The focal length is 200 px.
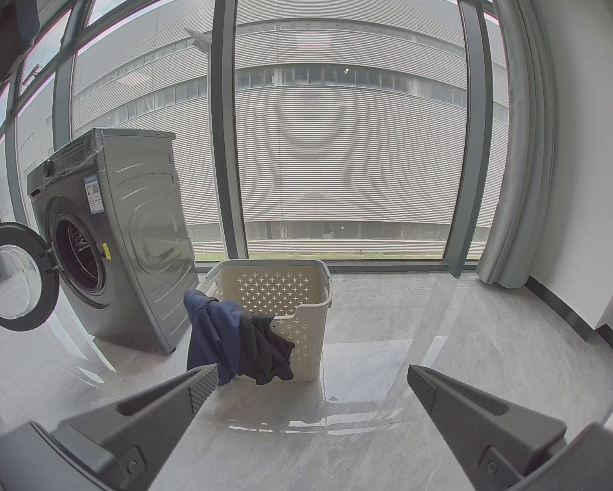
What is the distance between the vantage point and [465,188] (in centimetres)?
111.1

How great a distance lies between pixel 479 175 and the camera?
3.203 ft

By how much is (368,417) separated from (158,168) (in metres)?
1.108

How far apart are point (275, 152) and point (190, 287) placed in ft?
2.765

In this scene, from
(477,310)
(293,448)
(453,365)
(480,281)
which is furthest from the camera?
(480,281)

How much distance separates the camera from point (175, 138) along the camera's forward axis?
0.726m

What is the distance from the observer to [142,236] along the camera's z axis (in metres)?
0.575

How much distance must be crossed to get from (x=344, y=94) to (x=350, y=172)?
446 millimetres

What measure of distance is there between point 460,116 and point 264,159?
49.50 inches

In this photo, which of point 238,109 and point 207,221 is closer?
point 238,109

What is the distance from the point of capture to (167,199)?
0.707 metres

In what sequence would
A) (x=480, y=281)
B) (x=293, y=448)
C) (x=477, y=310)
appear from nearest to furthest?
(x=293, y=448) → (x=477, y=310) → (x=480, y=281)

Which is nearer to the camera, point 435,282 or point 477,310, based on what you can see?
point 477,310

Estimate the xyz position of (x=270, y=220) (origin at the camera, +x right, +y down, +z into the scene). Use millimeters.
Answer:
(-226, -156, 1267)

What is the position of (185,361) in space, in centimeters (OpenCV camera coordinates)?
(-48.1, 44.8, 65.3)

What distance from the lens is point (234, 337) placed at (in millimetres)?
451

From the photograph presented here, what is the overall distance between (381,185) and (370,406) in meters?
1.131

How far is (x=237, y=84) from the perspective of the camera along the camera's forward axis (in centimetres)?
95.2

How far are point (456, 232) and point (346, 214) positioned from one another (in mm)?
790

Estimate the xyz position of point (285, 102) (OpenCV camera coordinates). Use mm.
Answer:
(-114, -790, 1003)

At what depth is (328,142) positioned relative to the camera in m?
1.093

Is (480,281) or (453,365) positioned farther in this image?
(480,281)

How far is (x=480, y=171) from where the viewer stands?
96.7cm
